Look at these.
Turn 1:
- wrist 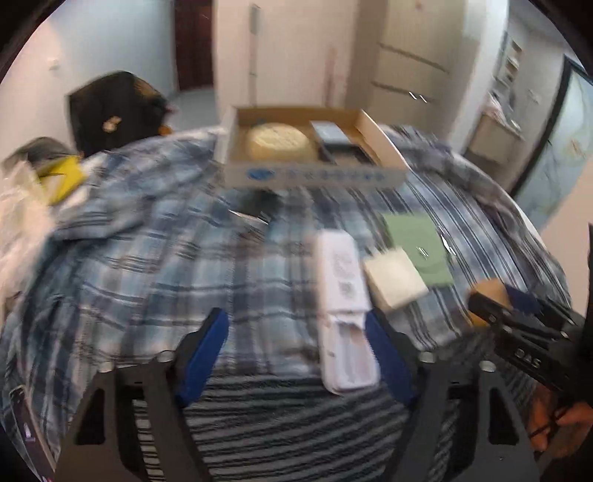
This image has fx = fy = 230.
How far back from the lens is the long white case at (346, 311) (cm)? 15.9 centimetres
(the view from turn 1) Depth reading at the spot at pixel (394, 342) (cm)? 7.8 centimetres
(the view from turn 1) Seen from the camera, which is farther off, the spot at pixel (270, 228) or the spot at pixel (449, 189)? the spot at pixel (449, 189)
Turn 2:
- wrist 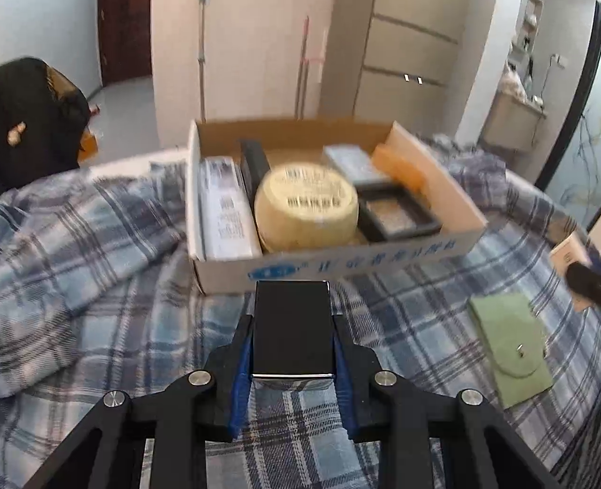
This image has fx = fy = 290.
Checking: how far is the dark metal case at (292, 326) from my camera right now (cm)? 10.5 centimetres
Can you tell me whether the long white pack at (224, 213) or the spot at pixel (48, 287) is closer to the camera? the spot at pixel (48, 287)
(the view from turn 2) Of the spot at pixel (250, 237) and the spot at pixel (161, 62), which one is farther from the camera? the spot at pixel (161, 62)
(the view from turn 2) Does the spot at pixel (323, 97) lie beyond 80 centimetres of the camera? yes
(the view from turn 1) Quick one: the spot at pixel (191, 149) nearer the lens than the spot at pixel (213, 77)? yes
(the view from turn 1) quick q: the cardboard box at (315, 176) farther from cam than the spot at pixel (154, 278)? yes
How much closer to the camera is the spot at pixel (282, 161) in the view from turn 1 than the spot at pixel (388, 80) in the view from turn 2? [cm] 86.6 centimetres
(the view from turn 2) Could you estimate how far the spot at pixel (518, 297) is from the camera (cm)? 20.5 centimetres
